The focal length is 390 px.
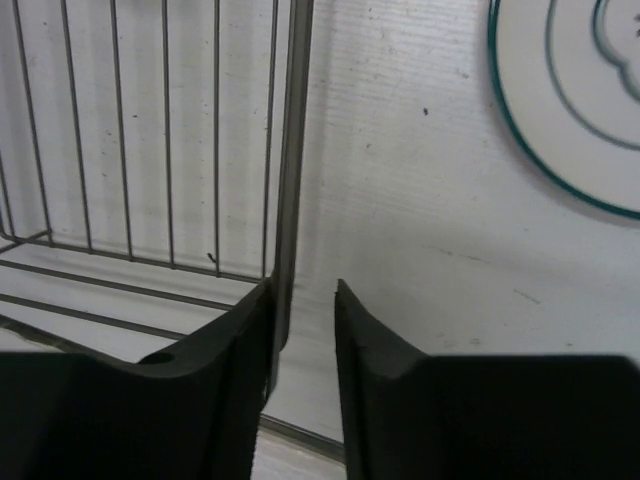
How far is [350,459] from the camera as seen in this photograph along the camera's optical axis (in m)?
0.090

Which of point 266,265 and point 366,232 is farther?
point 266,265

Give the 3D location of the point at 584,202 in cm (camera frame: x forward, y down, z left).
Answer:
(18.6, -2.1, -12.7)

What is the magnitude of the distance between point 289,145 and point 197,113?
61 mm

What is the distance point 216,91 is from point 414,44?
0.114 meters

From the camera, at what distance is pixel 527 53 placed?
0.606 feet

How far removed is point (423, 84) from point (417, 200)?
0.061 meters

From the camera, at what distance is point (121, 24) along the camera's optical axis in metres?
0.231

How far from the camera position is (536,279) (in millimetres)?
216

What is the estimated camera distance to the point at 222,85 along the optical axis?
22.7cm

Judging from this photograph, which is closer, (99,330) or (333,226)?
(333,226)

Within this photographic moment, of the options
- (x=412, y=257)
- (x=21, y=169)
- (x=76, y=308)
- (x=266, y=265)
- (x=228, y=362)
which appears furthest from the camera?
(x=76, y=308)

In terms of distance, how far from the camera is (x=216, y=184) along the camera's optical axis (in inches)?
9.64

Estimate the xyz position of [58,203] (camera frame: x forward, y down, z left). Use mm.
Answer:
(277, -30, 187)

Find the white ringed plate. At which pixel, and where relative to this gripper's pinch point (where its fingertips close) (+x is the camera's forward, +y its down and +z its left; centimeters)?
(570, 110), offset (3.8, -8.2, -12.7)

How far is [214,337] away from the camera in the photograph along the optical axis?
0.295 feet

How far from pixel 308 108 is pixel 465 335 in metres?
0.162

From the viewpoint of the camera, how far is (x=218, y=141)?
0.237 metres
